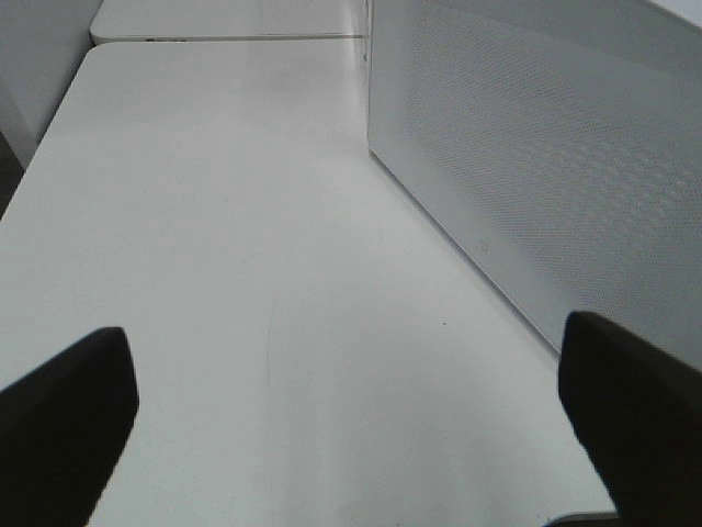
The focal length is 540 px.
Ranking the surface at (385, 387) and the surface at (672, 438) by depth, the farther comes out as the surface at (385, 387).
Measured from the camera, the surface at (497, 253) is 16.6 in away.
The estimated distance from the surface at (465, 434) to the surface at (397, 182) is 9.7 in.
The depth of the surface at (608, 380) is 4.1 in.
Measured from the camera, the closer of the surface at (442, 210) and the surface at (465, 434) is the surface at (465, 434).
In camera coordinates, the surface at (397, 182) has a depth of 20.7 in.
